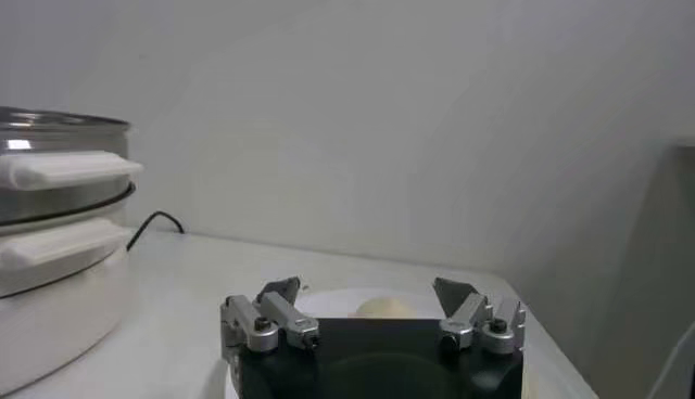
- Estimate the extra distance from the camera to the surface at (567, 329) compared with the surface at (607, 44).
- Approx. 4.2 in.
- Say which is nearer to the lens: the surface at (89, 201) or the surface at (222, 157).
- The surface at (89, 201).
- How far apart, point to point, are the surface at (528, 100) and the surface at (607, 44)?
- Approx. 5.4 in.
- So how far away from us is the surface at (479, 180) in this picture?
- Approx. 24.0 in.
